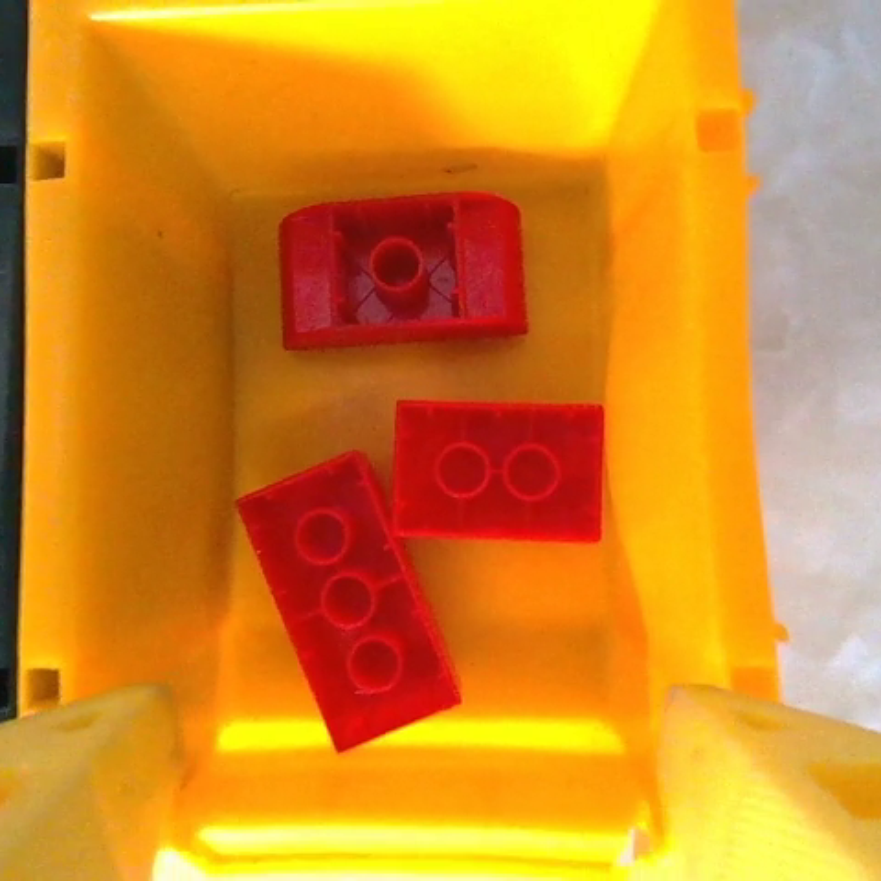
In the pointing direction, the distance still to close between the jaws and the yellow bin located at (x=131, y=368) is 62 millimetres.
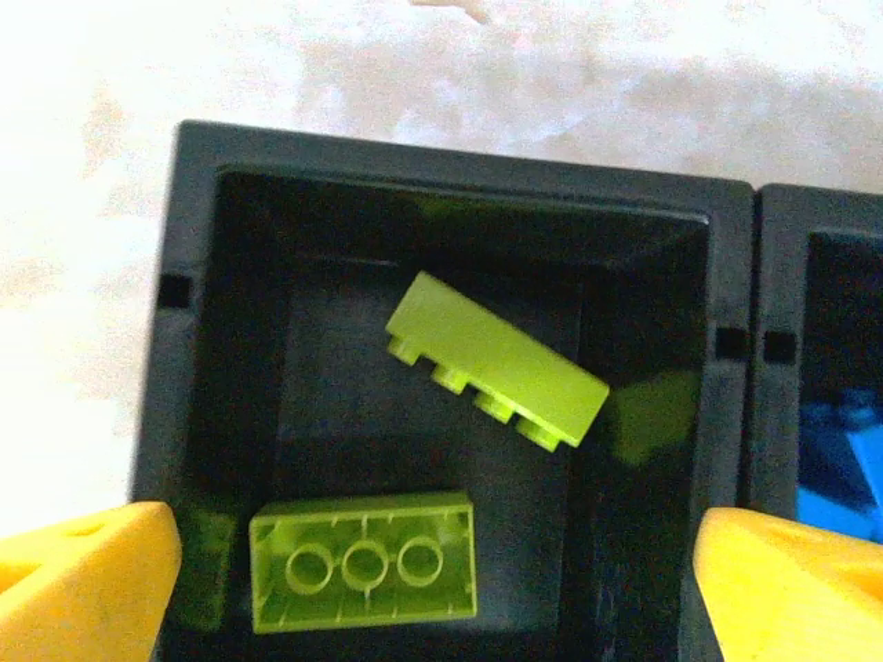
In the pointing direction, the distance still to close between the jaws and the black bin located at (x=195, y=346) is 24 millimetres.
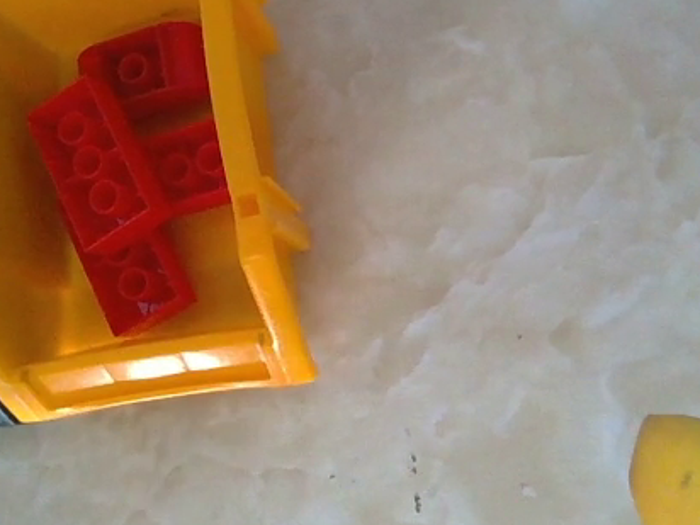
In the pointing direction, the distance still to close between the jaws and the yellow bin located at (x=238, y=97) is 141 millimetres.
